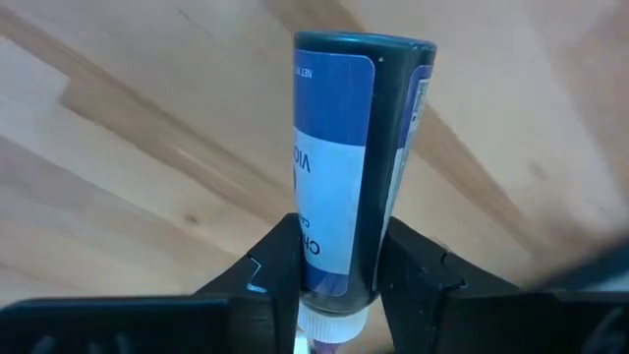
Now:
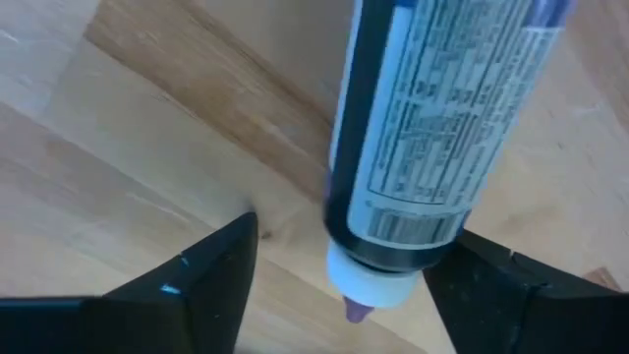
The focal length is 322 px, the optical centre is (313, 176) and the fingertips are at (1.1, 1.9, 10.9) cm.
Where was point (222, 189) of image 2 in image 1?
[157, 189]
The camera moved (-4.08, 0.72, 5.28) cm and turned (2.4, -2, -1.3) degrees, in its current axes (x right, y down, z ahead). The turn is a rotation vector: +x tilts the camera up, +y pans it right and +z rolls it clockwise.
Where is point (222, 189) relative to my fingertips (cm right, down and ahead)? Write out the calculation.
Match in image 1: (157, 189)
Lens distortion: small
Corrected for the turn = (157, 189) rotated by (-2.4, 2, 1.3) degrees = (170, 199)
Disparity in x = 170 − 222 = -52 px
Pixels from centre = 170 − 313 = -143 px
Depth = (focal length × move right − pixels from centre × move ahead) / disparity = (322 × (-4.08) − (-143) × 5.28) / (-52) = (-1313.76 − (-755.04)) / (-52) = -558.72 / (-52) = 10.7 cm
Right of the camera = (x − centre x) × depth / focal length = (222 − 313) × 10.7 / 322 = -3.0 cm
Down from the camera = (y − centre y) × depth / focal length = (189 − 176) × 10.7 / 322 = 0.4 cm
Offset = (right, down, depth) − fingertips = (-3.0, 0.4, 10.7) − (1.1, 1.9, 10.9) = (-4.1, -1.5, -0.2) cm
Between the fingers? maybe
